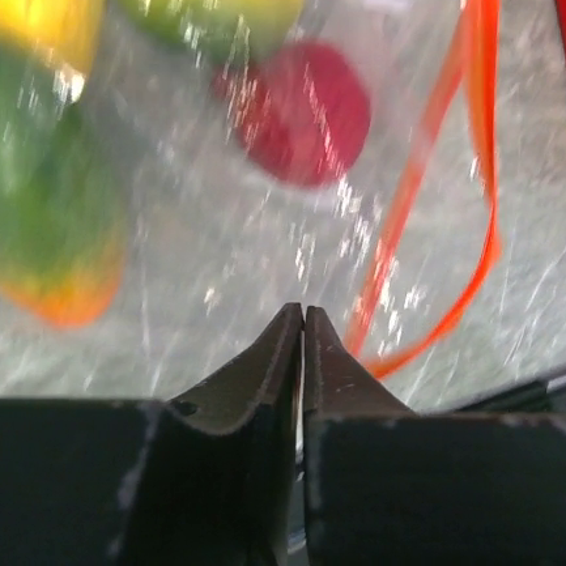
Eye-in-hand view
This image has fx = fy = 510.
Query: One statement says the green fruit at pixel x=29, y=186 is right of the image centre; another says it is left. Which should be rejected, the second or the first?
1. the second
2. the first
Result: 2
Query: Would the green fruit at pixel x=29, y=186 survive a crop that discards the left half of the image?
1. yes
2. no
Result: 2
